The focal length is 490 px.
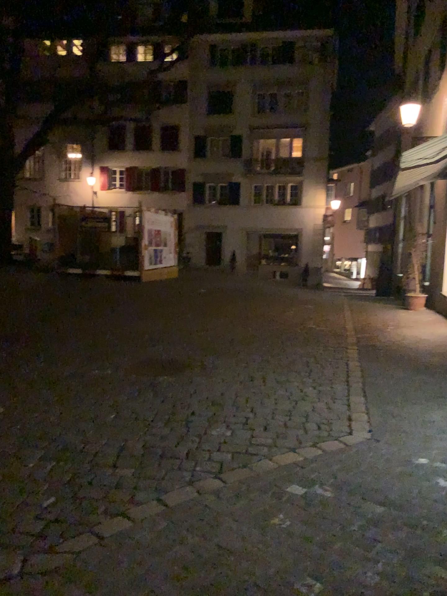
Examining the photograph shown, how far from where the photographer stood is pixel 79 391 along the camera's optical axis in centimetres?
449

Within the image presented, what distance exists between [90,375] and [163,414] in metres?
1.29

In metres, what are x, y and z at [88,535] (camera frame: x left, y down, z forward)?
(0.66, 1.19, 2.42)

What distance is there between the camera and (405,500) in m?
2.72

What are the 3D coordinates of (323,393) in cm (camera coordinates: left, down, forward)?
(-93, 94, 455)

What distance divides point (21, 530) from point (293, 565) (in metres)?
1.33

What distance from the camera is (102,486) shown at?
2.88 meters

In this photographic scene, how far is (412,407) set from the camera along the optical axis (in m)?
4.16

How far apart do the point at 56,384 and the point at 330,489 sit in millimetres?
2851

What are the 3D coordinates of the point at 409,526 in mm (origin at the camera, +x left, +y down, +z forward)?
(-940, 1178, 2482)

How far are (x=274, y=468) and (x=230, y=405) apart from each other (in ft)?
3.86

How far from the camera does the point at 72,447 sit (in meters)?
3.39

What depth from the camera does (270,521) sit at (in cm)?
253

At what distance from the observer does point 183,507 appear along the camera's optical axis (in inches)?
105

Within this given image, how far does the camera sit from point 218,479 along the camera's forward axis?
2.96 meters

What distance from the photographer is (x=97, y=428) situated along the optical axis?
3.71 meters
